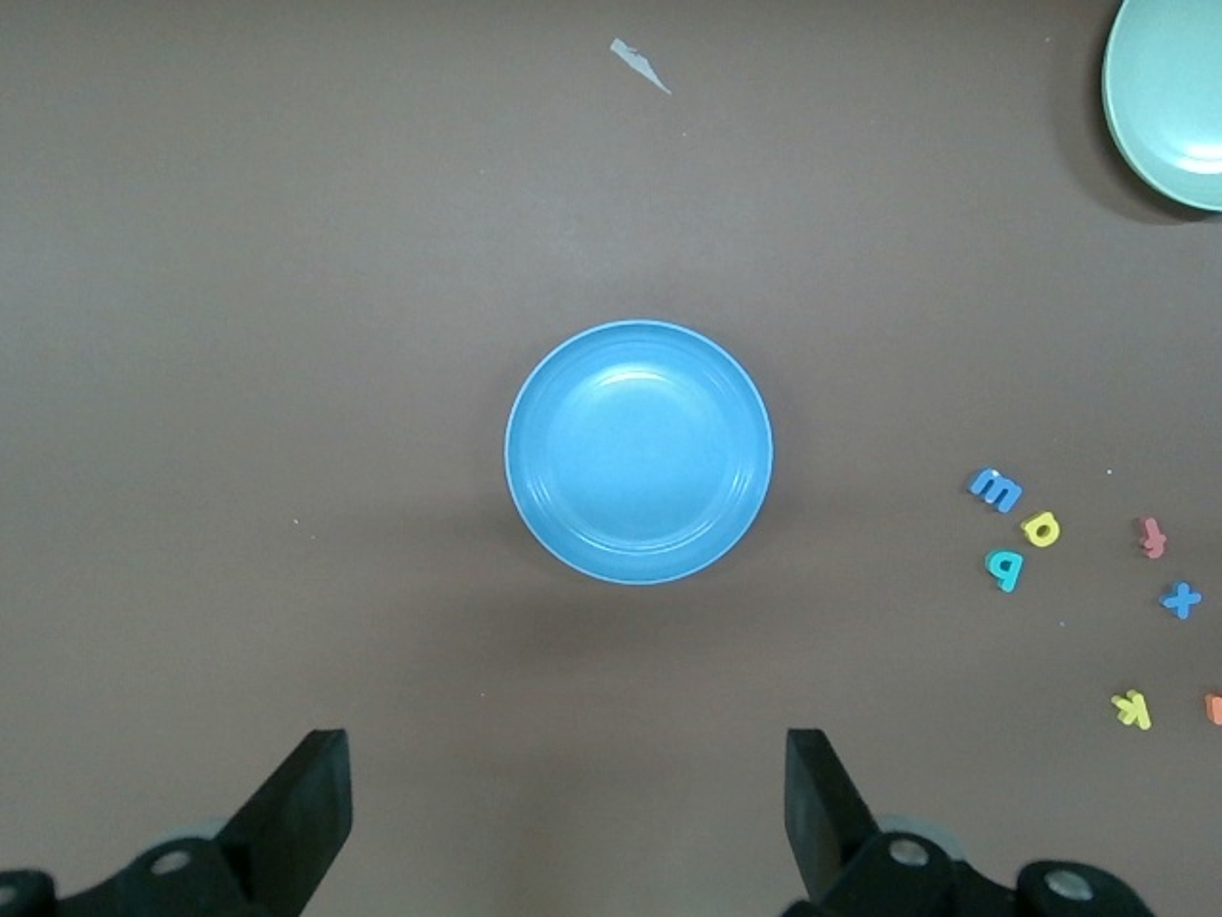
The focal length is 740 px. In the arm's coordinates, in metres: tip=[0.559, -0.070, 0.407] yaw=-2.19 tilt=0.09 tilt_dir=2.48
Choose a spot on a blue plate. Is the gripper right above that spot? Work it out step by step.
Blue plate: at (638, 438)
Spot straight below the gripper: (605, 453)
Offset right in the image ≈ 0.025 m
Offset up in the image ≈ 0.011 m
Image right, in the arm's axes = (cos(yaw), sin(yaw)) = (cos(-2.19), sin(-2.19)) = (-0.580, -0.814)
Image up, in the arm's axes = (-sin(yaw), cos(yaw)) = (0.814, -0.580)
Move = offset right × image right + offset up × image up = 0.025 × (-0.580, -0.814) + 0.011 × (0.814, -0.580) = (-0.006, -0.027) m
New position = tip + move = (0.559, -0.070) + (-0.006, -0.027) = (0.553, -0.097) m
Distance to move = √((-0.006)² + (-0.027)²) = 0.028 m
Lined up (within 0.02 m)? 0.028 ≥ 0.02, so no
